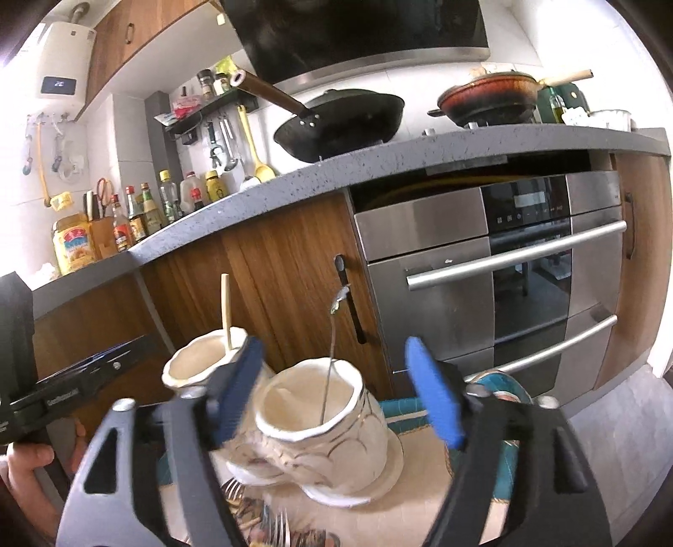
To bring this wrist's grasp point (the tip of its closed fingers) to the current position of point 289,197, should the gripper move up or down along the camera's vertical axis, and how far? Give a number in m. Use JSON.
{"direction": "up", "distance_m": 0.145}

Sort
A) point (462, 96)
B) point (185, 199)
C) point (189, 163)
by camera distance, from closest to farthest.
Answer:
point (462, 96) < point (185, 199) < point (189, 163)

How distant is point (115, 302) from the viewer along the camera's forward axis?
385mm

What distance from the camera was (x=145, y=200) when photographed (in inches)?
28.53

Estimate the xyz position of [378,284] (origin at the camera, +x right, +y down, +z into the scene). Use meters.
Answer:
(0.070, 0.013, 0.395)

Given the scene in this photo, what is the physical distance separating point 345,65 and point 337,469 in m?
1.03

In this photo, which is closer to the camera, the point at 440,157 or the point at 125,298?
the point at 440,157

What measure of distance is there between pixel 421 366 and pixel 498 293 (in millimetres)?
368

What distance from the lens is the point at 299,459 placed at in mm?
134

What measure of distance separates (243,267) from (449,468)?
1.320ft

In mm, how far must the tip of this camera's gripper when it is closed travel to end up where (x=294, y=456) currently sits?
83

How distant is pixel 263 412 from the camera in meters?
0.16

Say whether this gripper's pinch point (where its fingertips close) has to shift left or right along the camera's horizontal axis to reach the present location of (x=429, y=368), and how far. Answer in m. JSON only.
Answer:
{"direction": "right", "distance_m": 0.035}

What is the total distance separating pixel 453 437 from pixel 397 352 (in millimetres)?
391

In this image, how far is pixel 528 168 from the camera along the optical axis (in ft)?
1.14

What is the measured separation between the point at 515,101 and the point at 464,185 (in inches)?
14.86

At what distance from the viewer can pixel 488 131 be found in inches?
10.73

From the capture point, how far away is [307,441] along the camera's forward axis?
12.8 cm

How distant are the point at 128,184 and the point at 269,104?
63.3 centimetres

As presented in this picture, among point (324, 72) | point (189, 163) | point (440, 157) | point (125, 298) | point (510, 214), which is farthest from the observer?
point (189, 163)

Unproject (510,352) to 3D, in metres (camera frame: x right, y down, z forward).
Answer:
(0.349, 0.151, 0.406)

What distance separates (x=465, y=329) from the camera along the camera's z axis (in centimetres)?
40.2

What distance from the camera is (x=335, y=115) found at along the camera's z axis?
0.48 m

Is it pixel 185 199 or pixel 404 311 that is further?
pixel 185 199

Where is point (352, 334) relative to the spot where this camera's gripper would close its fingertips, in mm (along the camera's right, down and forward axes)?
(31, 61, 297)

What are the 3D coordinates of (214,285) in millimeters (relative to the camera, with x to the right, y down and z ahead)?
(-216, 18, 437)
